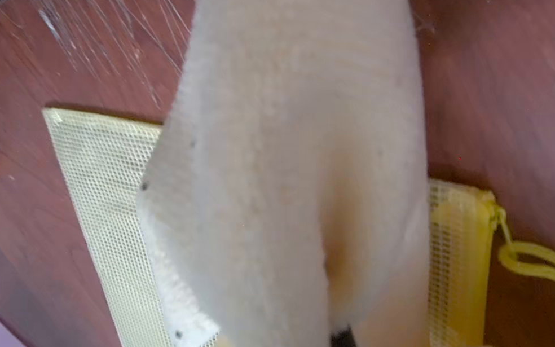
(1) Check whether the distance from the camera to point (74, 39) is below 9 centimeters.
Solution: no
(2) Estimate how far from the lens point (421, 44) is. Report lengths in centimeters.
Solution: 11.0 centimeters
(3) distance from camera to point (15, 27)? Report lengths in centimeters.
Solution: 21.0 centimeters
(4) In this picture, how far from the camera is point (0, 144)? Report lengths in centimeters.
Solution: 27.9 centimeters
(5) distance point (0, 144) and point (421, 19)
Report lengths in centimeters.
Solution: 28.7 centimeters
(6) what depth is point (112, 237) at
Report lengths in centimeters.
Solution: 26.0 centimeters
